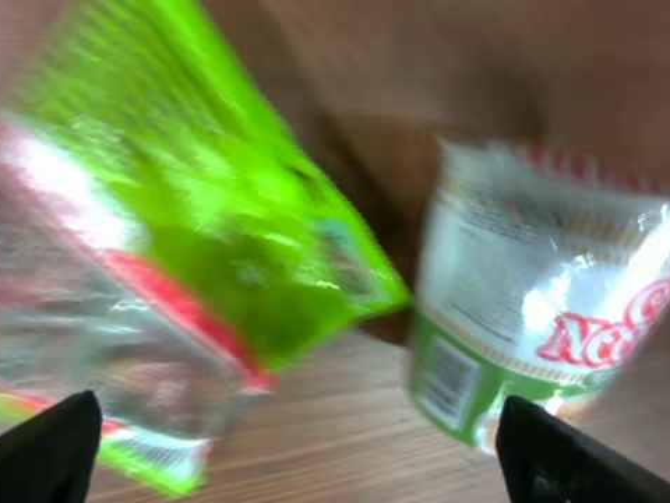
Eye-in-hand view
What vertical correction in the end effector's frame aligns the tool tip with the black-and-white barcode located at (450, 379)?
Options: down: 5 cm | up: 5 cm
down: 5 cm
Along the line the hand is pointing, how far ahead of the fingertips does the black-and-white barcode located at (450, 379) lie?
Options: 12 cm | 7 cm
7 cm
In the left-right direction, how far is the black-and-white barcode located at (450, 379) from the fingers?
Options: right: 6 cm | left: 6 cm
right: 6 cm
